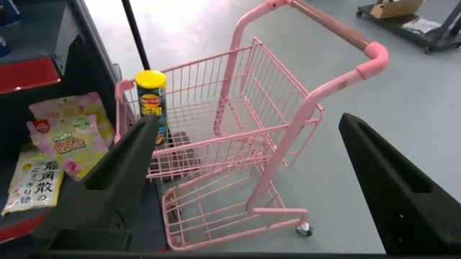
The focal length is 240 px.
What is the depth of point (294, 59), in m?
2.154
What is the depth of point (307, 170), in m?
1.354
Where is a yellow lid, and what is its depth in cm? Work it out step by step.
Position in the image: (149, 78)
Edge pixels: (135, 79), (166, 79)
Apparent size = 166 - 135 = 31 px
Real size ≈ 6.8 cm
Depth = focal length * real size / apparent size = 240 * 6.8 / 31 = 52.6 cm
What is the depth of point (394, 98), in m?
1.785
